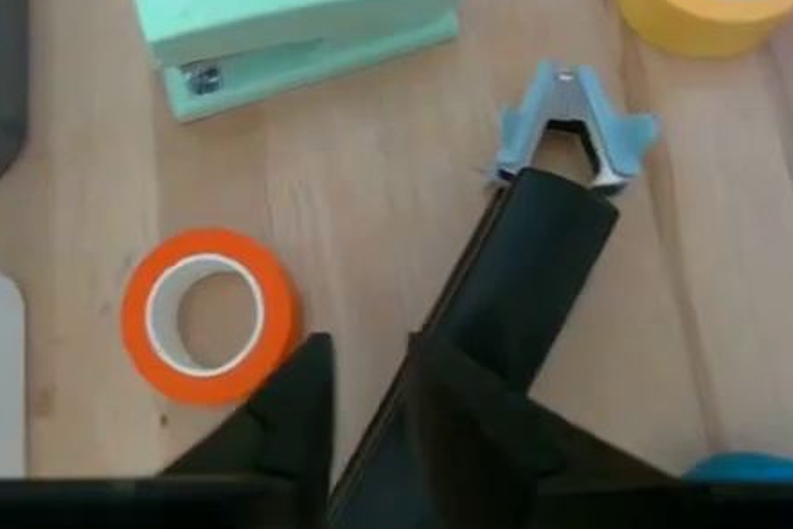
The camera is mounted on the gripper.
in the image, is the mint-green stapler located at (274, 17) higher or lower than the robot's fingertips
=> higher
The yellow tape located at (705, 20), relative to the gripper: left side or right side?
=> right
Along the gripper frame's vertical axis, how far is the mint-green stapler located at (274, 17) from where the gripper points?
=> 6.3 centimeters up
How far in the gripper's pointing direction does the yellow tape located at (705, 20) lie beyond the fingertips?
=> about 11.6 centimeters
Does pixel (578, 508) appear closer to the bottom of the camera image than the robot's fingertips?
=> yes
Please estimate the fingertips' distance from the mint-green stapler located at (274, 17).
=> about 13.4 centimeters
